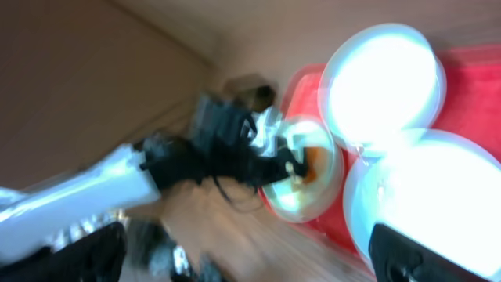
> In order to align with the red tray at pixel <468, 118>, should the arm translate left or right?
Looks like right.
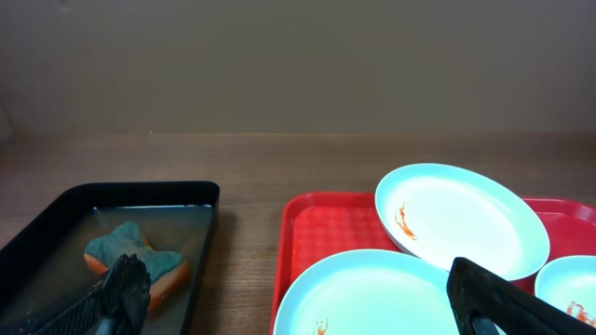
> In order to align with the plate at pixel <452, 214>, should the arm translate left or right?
Looks like right.
